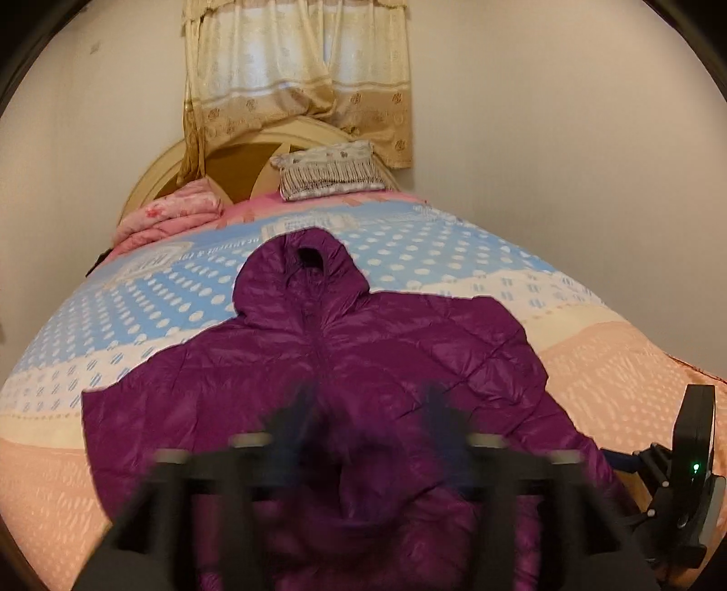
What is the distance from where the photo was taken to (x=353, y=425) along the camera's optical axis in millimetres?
238

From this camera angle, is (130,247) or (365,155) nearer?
(130,247)

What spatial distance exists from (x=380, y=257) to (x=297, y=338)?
33.1cm

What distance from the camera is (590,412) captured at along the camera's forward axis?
23.1cm

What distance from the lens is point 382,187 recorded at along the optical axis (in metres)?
1.429

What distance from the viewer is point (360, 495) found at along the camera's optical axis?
18.2cm

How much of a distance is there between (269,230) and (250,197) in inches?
32.87

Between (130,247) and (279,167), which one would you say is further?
(279,167)

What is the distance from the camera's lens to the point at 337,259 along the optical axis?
50.2 centimetres

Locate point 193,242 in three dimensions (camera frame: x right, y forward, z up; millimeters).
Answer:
(-623, 857, 260)

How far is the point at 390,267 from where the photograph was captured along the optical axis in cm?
57.7

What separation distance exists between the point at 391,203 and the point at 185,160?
4.070 feet

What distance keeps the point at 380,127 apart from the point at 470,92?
28.43 inches

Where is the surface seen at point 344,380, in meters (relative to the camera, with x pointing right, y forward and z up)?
(-0.023, 0.297, -0.071)

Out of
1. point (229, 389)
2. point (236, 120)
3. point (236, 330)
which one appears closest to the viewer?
point (229, 389)

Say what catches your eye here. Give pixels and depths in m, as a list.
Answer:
- bed (591, 364): 0.296 m
- cream arched headboard (241, 155): 1.331 m
- shiny purple quilted hooded jacket (364, 346): 0.346 m
- yellow patterned curtain (296, 82): 1.151 m

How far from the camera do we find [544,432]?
0.696 feet

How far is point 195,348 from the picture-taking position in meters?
0.320
